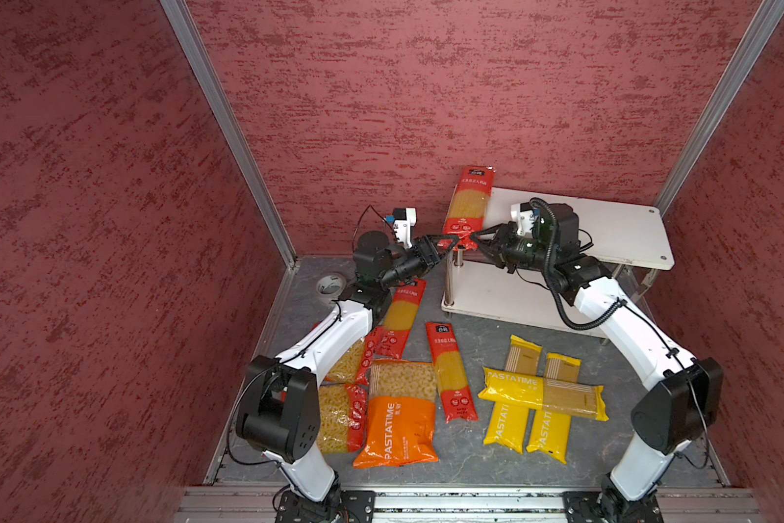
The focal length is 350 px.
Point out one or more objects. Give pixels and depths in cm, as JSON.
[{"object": "yellow spaghetti bag", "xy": [549, 431], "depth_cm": 84.7}]
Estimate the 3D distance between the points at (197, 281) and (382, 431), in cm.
54.1
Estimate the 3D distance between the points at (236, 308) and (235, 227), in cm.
21.8
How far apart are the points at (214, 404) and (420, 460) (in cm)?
53.0
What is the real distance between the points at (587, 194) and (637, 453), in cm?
74.6
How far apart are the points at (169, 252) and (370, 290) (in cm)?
42.6
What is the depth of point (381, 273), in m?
0.657
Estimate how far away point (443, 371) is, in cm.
92.6
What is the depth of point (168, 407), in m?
0.724
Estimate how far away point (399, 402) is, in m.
0.865
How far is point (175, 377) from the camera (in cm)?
74.2
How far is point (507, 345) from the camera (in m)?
1.013
